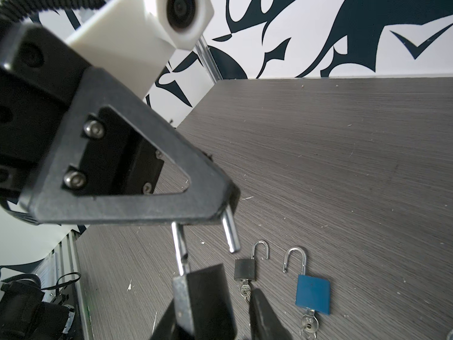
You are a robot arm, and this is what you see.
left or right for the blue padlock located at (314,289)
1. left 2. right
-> 2.
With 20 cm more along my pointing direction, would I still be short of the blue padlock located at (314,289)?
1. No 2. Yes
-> 1.
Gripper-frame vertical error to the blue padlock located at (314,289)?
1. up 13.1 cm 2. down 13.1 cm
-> 2.
